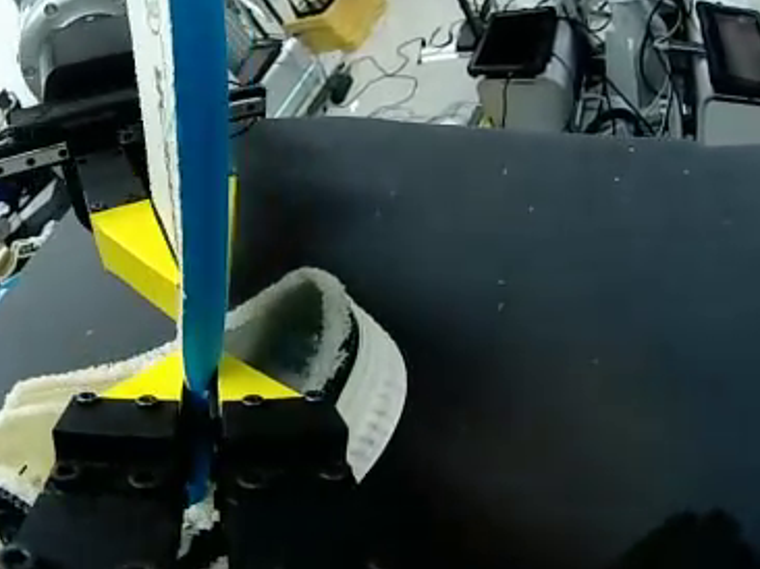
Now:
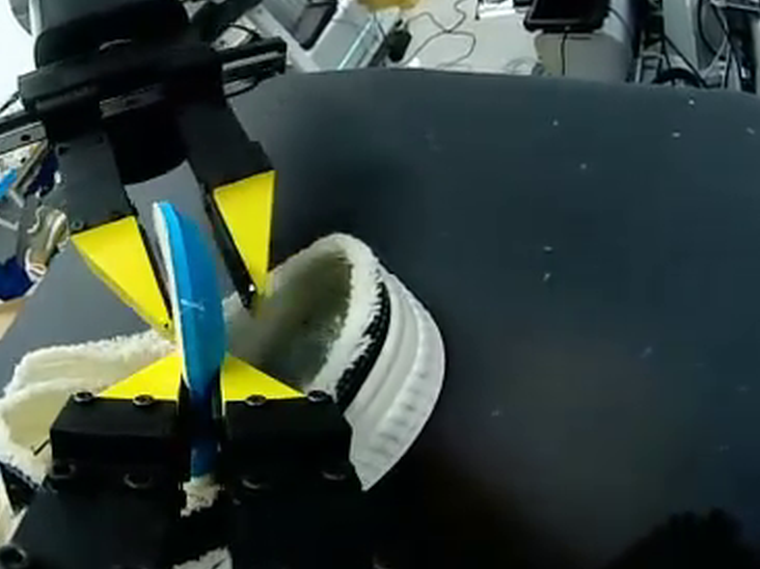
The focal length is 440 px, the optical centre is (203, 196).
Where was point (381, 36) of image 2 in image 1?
[322, 78]
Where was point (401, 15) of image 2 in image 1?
[344, 58]
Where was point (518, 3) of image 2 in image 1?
[461, 48]
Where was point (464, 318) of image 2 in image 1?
[425, 345]
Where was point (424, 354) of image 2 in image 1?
[387, 377]
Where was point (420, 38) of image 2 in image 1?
[361, 81]
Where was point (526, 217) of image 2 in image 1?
[478, 251]
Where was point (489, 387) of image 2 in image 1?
[452, 400]
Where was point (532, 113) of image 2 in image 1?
[482, 159]
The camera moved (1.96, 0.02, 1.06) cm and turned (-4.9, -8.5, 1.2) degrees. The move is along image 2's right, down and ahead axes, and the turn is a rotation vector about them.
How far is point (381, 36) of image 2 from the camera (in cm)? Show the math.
In image 1: (322, 78)
Lens distortion: too large to triangulate
Depth ≈ 169.7 cm
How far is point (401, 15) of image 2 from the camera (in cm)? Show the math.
In image 1: (344, 58)
Lens distortion: too large to triangulate
Depth ≈ 180.5 cm
